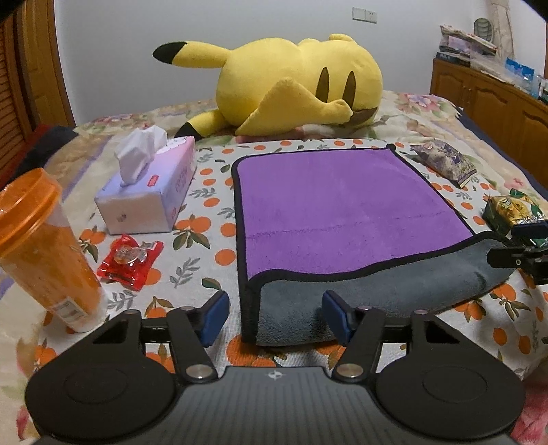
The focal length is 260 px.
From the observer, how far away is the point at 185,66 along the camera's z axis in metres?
0.428

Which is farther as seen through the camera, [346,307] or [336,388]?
[346,307]

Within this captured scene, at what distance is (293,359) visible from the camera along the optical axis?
0.562 feet

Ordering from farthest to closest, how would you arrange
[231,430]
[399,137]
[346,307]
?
1. [399,137]
2. [346,307]
3. [231,430]

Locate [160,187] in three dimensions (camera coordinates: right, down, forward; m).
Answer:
(-0.121, -0.052, 0.243)

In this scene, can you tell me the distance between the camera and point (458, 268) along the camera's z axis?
20.4 centimetres

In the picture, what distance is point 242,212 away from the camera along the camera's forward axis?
293 millimetres

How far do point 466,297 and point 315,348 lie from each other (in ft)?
0.504

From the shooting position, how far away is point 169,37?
1.045 meters

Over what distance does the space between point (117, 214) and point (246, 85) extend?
1.153 ft

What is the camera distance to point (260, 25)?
1.096 meters

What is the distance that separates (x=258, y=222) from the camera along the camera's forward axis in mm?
277

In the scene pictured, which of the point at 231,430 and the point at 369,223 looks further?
the point at 369,223

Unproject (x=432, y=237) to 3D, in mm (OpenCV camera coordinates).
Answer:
(181, 0, 258)

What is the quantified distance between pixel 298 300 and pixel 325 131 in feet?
1.550

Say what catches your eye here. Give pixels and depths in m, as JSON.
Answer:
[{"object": "bed", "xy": [212, 246], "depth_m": 0.257}, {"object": "towel", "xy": [346, 208], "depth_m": 0.295}, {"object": "plush toy", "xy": [294, 81], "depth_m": 0.383}]

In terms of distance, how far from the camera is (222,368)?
16.5cm

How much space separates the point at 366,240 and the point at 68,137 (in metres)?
0.811
